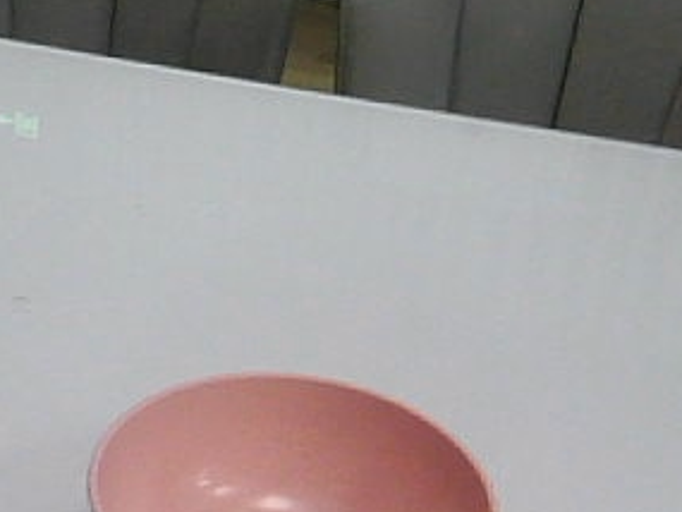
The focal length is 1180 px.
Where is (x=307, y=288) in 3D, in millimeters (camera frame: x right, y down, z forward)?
(-18, 17, 630)

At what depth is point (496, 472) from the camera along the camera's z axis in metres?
0.502

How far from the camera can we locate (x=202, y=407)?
429 millimetres

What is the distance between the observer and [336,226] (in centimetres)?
70.6

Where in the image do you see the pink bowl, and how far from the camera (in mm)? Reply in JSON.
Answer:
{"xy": [302, 482], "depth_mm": 440}

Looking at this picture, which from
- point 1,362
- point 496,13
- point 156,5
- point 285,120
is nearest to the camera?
point 1,362

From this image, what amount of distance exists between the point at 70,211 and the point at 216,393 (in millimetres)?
281

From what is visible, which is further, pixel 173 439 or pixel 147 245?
pixel 147 245

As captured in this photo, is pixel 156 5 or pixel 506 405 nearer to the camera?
pixel 506 405

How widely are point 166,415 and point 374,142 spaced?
450 mm

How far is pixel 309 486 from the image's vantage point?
0.439 meters

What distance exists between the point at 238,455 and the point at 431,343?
18.1 centimetres

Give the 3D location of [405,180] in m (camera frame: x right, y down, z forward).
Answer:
(0.042, -0.049, 0.783)

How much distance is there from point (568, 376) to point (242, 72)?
0.795 metres

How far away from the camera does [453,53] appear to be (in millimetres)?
1281

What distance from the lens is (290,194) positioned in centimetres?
74.1

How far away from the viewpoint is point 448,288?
0.650 m

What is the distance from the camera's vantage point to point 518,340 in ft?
1.992
